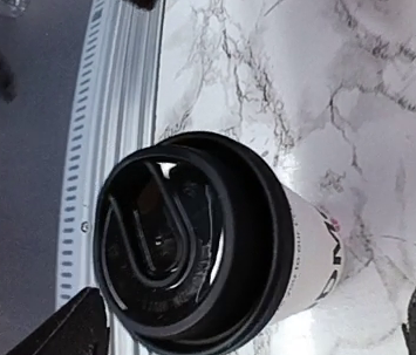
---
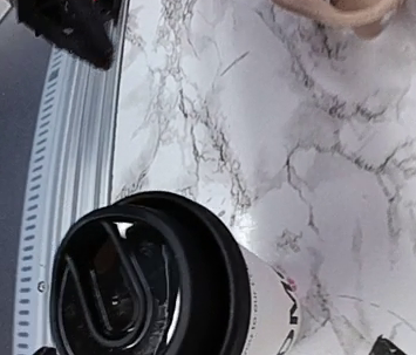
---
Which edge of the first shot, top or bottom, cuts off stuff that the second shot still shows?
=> top
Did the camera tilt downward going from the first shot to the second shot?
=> no
